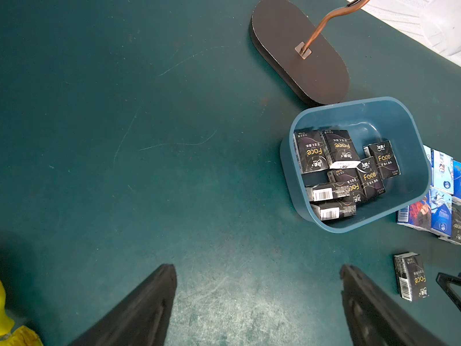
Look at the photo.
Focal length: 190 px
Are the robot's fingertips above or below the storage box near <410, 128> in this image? below
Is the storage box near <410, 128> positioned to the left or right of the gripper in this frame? right
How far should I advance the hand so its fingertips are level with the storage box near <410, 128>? 9.9 in
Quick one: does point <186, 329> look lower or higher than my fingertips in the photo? lower
